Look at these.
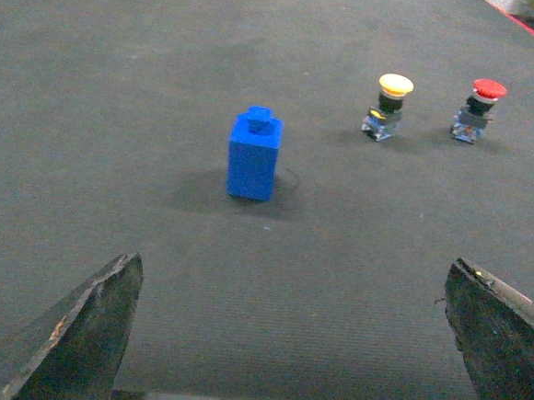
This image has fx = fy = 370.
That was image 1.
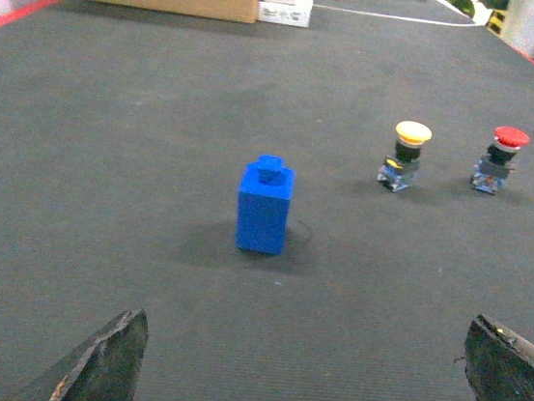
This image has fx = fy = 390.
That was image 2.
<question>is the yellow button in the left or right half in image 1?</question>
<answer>right</answer>
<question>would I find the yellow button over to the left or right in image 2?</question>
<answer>right</answer>
